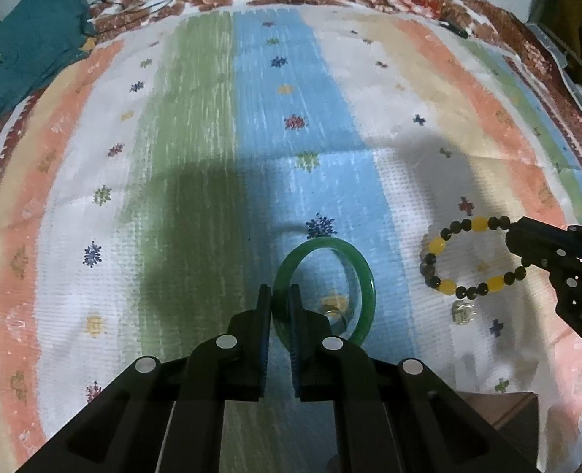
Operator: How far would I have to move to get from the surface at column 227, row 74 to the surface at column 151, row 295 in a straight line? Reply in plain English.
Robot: The vector from the surface at column 227, row 74 to the surface at column 151, row 295 has a length of 25.6 centimetres.
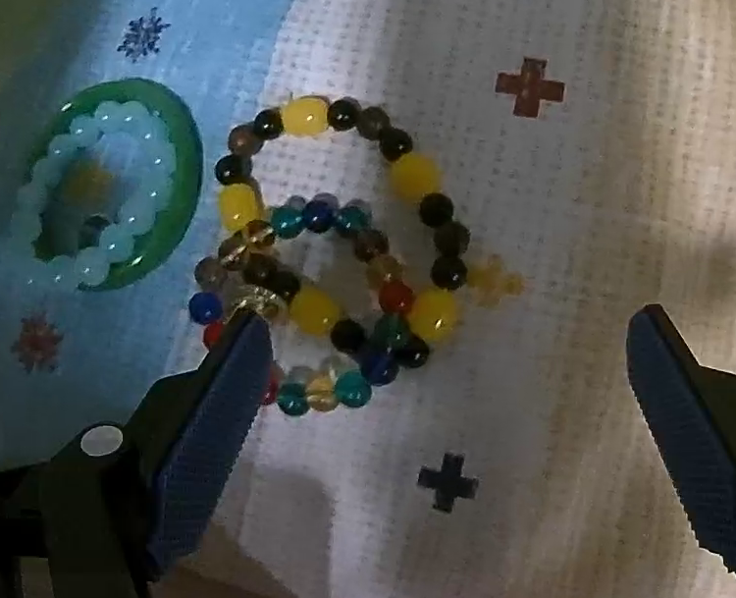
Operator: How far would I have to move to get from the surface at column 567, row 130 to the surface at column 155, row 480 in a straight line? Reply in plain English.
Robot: The vector from the surface at column 567, row 130 to the surface at column 155, row 480 has a length of 14.1 centimetres.
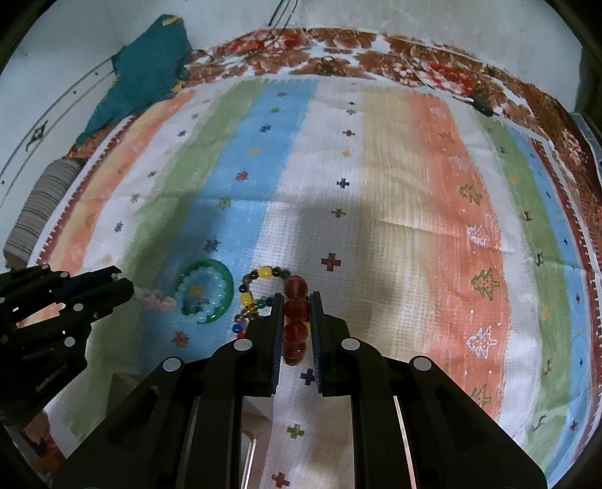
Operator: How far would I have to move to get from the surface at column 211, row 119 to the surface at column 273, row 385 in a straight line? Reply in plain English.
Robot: The vector from the surface at column 211, row 119 to the surface at column 273, row 385 has a length of 48.1 centimetres.
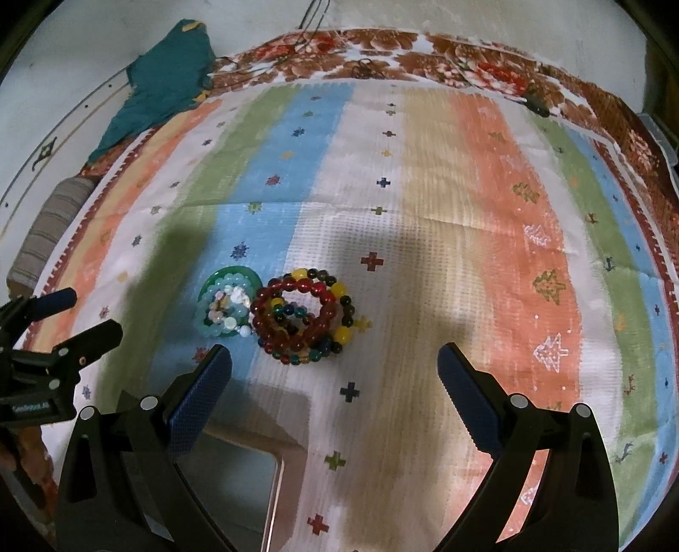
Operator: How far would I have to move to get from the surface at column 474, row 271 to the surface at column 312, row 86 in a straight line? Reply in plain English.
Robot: The vector from the surface at column 474, row 271 to the surface at column 312, row 86 has a length of 51.1 centimetres.
